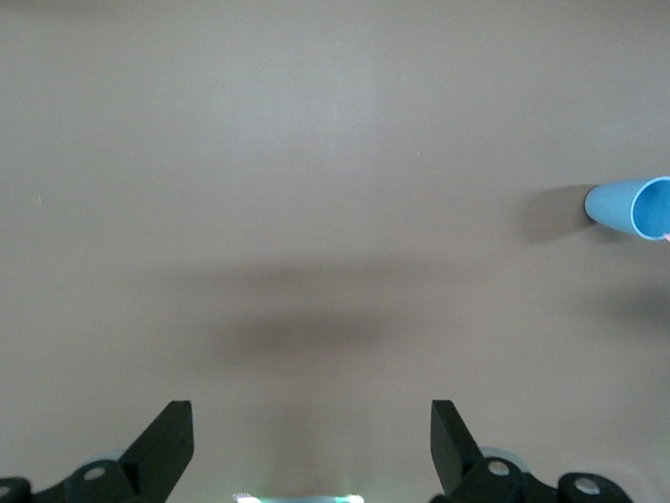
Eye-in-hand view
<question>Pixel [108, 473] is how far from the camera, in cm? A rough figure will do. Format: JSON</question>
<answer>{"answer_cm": 10}</answer>
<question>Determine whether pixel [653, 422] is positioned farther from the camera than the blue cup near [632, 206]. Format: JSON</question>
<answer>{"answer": true}</answer>
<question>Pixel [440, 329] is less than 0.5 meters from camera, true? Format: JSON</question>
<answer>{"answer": false}</answer>
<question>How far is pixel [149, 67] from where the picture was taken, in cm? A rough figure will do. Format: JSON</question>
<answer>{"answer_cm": 49}</answer>
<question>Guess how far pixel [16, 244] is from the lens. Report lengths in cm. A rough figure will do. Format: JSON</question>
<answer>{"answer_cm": 52}</answer>
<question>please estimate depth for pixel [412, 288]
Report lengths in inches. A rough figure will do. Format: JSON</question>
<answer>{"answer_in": 23}</answer>
